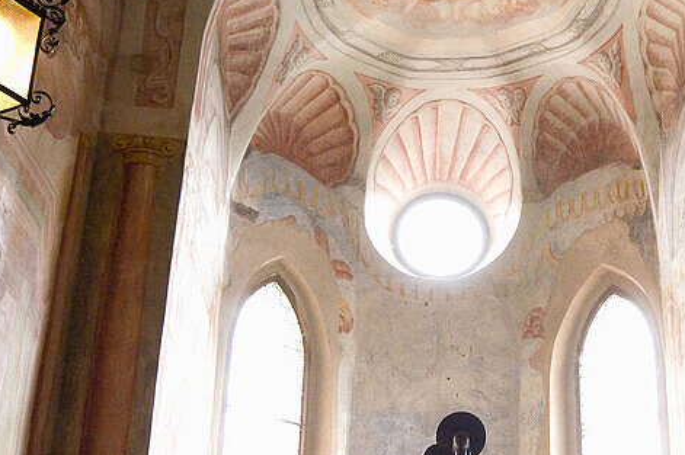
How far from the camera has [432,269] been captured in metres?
14.7

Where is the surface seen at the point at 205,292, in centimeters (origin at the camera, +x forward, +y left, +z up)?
(1127, 124, -60)

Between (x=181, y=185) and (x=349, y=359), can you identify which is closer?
(x=181, y=185)

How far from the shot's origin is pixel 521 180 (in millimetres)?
14285

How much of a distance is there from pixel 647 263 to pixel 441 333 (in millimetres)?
2536

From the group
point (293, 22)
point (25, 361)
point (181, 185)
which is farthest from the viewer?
point (293, 22)

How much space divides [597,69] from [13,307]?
789 cm

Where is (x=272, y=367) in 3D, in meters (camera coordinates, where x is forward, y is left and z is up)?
(13.38, 0.75, -1.54)

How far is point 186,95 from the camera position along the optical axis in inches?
366

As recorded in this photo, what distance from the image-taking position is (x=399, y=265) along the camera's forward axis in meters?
14.3

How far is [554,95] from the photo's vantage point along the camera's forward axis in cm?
1395

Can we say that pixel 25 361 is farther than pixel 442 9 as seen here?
No

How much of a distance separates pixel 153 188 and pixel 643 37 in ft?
19.8

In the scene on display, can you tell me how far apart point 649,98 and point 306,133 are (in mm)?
4038

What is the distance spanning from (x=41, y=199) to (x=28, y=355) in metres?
0.98

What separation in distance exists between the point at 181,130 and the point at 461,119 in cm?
618

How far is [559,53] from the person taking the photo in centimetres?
1349

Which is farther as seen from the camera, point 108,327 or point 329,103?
point 329,103

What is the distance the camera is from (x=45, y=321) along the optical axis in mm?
8045

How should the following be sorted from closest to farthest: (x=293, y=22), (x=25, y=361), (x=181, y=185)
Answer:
(x=25, y=361) < (x=181, y=185) < (x=293, y=22)

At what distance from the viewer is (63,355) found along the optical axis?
830 cm

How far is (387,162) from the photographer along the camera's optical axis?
1488cm

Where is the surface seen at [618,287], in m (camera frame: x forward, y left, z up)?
(13.38, -3.14, -0.68)
